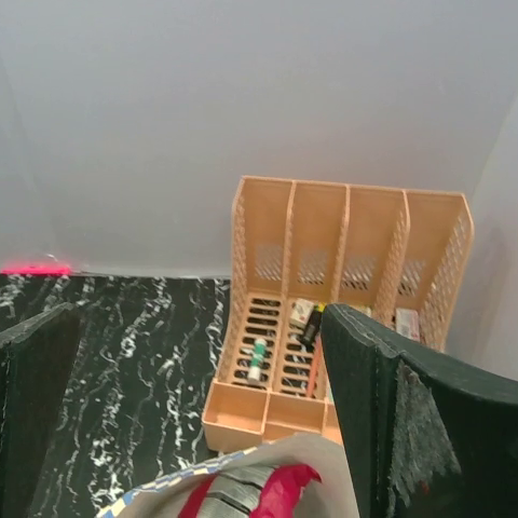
The magenta snack @ (280, 492) is positioned to the gripper's right.
